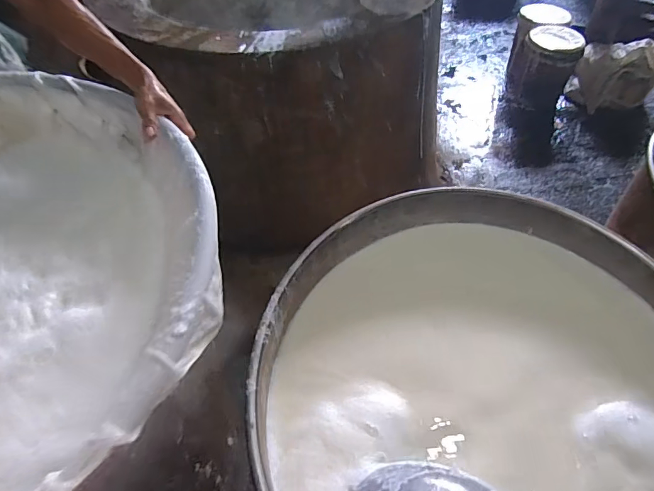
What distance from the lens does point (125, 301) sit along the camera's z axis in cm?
66.2

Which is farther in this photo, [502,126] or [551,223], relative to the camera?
[502,126]

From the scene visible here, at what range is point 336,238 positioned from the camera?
0.873 meters

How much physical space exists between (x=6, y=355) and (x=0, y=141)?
533 millimetres

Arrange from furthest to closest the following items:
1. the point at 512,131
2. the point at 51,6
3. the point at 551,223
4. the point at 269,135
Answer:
1. the point at 512,131
2. the point at 269,135
3. the point at 551,223
4. the point at 51,6

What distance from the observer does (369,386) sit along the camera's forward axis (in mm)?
771

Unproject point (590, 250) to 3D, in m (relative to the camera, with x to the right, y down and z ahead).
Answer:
(0.539, 0.010, 0.870)

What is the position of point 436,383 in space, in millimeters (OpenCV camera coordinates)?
(201, 247, 815)

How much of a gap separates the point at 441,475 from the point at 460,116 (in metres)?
2.230

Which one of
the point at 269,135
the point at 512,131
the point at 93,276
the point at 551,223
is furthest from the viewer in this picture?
the point at 512,131

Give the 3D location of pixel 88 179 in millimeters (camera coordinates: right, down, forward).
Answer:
(-409, -118, 813)

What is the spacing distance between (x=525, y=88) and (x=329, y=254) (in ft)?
6.859

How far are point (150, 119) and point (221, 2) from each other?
4.920 feet

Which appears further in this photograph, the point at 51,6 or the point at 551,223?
the point at 551,223

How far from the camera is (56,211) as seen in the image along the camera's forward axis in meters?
0.768

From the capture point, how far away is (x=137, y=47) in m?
1.175

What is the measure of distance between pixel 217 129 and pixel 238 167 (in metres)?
0.136

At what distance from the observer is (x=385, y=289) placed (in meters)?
0.908

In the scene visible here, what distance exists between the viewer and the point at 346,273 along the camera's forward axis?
0.931m

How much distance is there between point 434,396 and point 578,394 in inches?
9.51

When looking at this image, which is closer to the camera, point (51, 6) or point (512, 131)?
point (51, 6)

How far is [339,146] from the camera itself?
1.376 metres

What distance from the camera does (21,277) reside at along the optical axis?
0.696 meters
